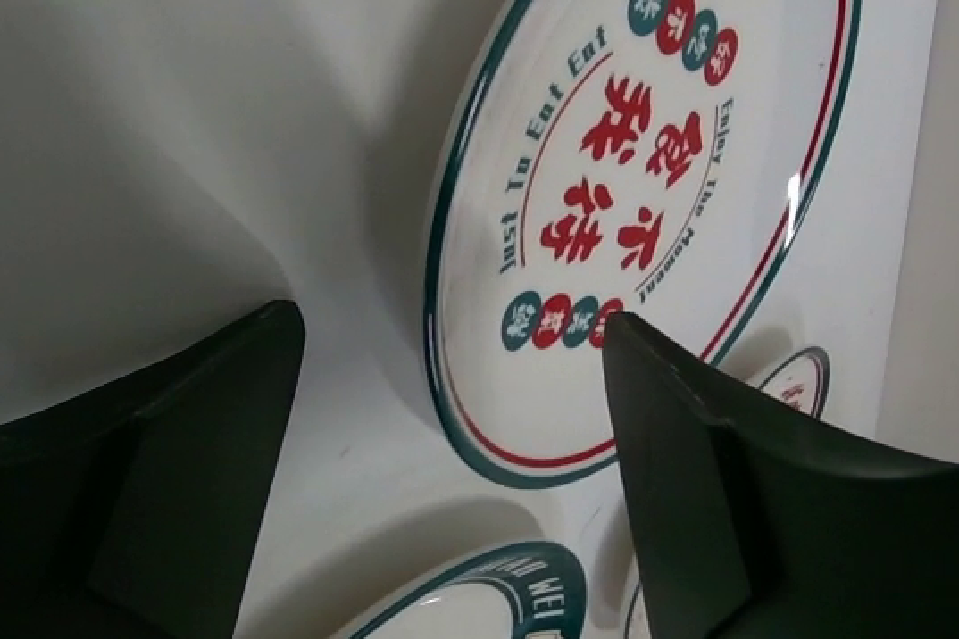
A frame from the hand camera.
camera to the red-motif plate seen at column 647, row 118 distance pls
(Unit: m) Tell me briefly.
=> 0.208 m.
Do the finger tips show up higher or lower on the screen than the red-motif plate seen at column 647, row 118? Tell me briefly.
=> The finger tips are lower in the photo.
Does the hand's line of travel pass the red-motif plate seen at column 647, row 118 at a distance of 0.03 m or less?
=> No.
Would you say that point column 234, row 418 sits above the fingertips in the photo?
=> No.
